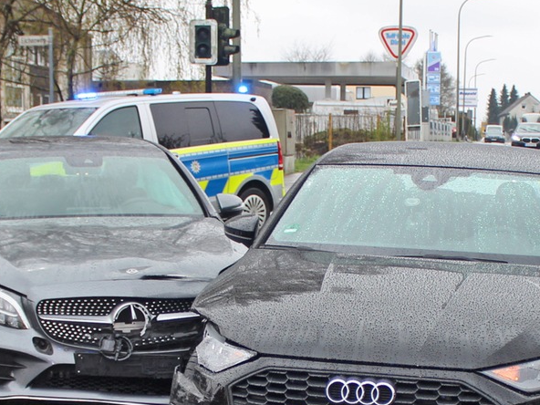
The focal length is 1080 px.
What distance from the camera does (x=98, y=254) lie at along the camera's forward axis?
20.0 ft

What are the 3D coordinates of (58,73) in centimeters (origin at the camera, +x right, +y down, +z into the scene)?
(-437, -267, 2269)

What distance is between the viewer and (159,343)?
5516 mm

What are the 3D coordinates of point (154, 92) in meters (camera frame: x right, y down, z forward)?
(-1.48, -1.40, 13.99)

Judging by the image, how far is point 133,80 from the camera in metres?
23.0

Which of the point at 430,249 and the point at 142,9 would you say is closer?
the point at 430,249

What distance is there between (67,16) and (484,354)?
56.1 ft

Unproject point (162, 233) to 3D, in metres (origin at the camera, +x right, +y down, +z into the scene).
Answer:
(-0.66, 0.19, 6.71)

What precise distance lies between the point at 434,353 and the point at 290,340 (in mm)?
526

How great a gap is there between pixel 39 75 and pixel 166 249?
17.4m

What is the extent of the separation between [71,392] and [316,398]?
202 centimetres

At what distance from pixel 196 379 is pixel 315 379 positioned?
53 cm

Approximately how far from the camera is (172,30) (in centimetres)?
2051

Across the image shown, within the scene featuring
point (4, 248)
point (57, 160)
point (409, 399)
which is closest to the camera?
point (409, 399)

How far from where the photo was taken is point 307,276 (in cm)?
463

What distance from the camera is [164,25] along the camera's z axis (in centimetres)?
2038

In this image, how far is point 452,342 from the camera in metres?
3.90

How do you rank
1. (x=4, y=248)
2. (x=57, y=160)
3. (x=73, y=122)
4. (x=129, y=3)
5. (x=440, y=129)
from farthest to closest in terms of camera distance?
(x=440, y=129), (x=129, y=3), (x=73, y=122), (x=57, y=160), (x=4, y=248)

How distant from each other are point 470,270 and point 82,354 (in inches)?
79.0

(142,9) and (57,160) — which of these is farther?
(142,9)

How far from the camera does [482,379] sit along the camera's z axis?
150 inches

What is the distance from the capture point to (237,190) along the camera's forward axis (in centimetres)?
1441

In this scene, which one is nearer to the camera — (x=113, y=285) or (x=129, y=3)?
(x=113, y=285)
